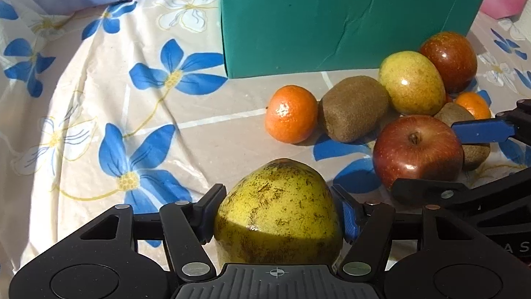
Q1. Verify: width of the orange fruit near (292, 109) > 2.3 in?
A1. No.

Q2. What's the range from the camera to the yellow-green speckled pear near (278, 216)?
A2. Roughly 95 mm from the viewpoint.

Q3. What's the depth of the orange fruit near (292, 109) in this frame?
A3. Maybe 189 mm.

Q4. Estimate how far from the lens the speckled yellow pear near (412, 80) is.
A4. About 208 mm.

